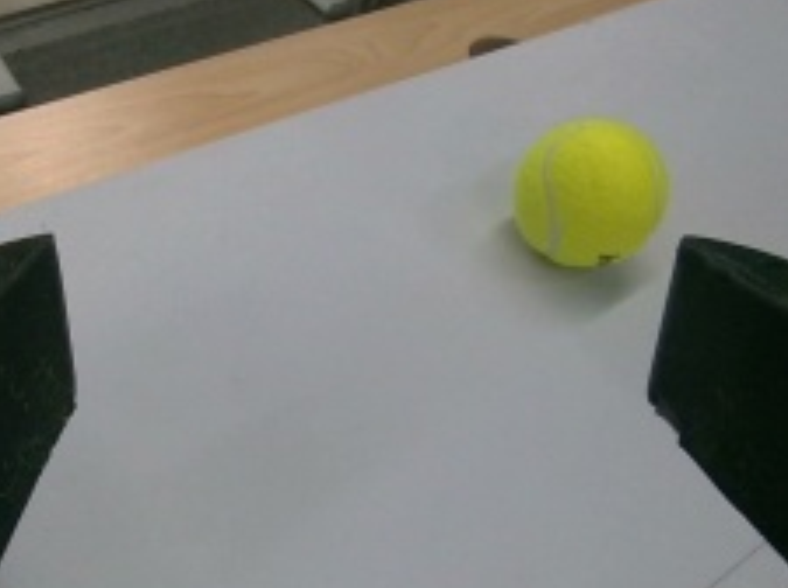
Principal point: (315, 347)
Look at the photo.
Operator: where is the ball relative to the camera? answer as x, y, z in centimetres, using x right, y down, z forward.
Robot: (11.6, -6.5, 31.7)
